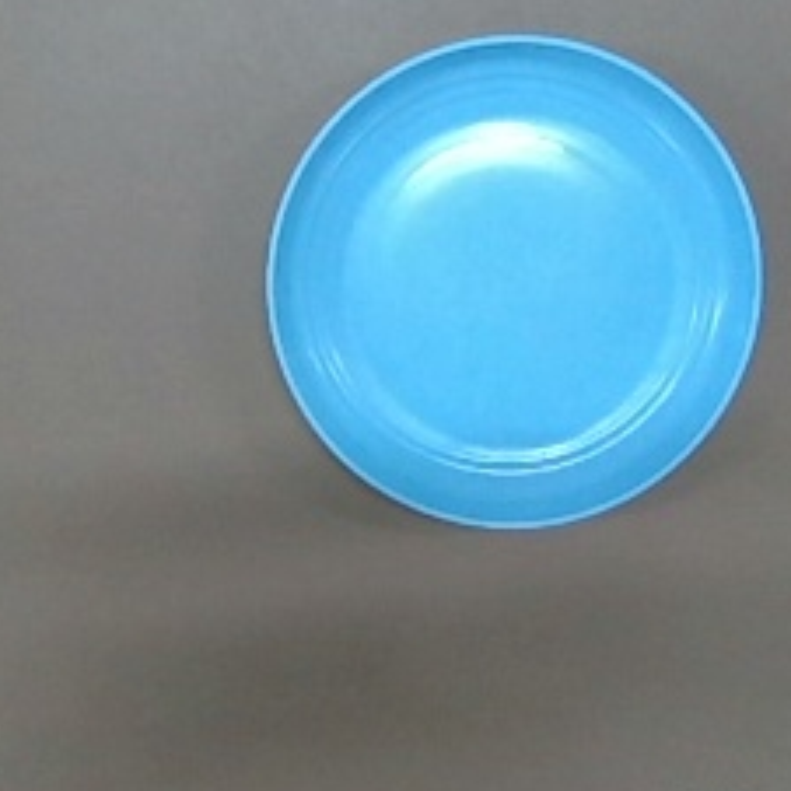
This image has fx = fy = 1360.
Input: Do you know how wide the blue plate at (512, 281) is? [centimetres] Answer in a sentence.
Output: Measured across, the blue plate at (512, 281) comes to 19.8cm.
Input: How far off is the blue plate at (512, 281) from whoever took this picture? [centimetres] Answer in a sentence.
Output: Looking through the camera, the blue plate at (512, 281) is about 55.7cm away.
